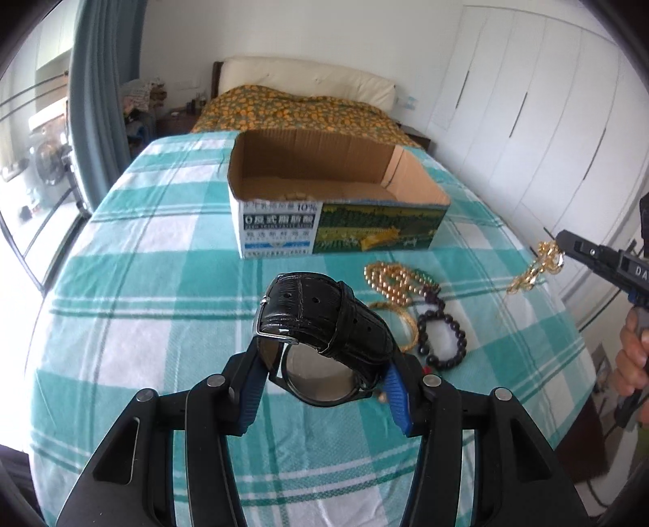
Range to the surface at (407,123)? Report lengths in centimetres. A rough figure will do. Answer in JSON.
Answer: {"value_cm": 241}
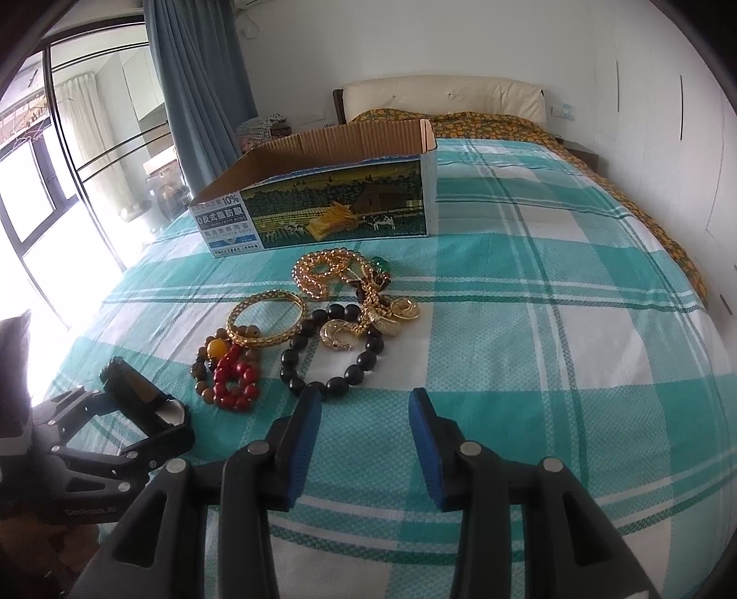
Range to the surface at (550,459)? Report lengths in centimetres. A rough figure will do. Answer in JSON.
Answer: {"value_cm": 6}
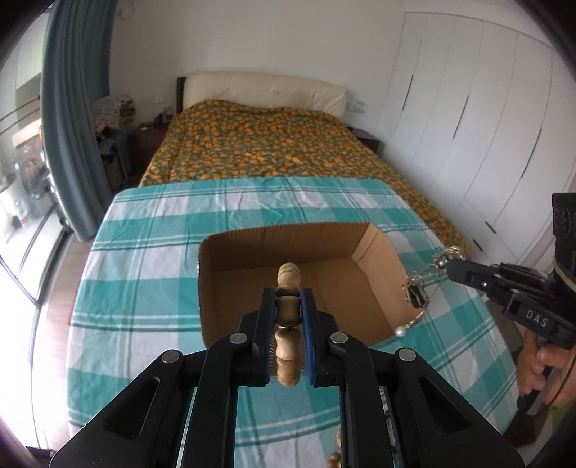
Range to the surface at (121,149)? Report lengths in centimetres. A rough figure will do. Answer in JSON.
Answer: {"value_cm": 153}
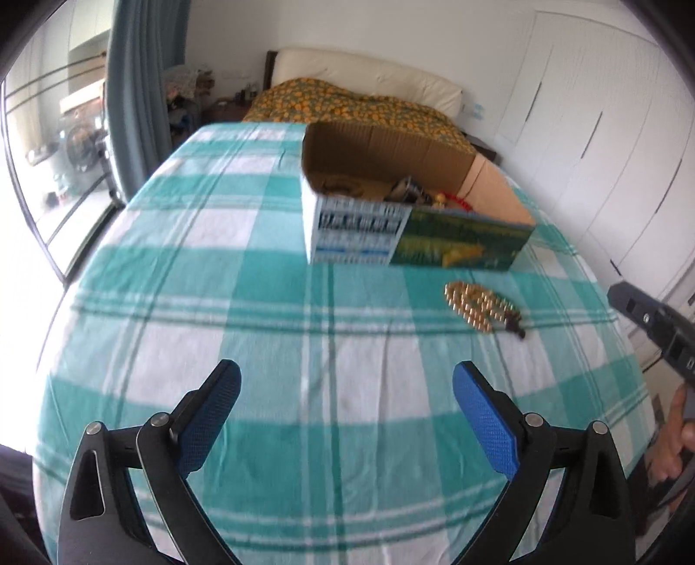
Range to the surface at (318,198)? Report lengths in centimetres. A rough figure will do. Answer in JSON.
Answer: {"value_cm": 22}
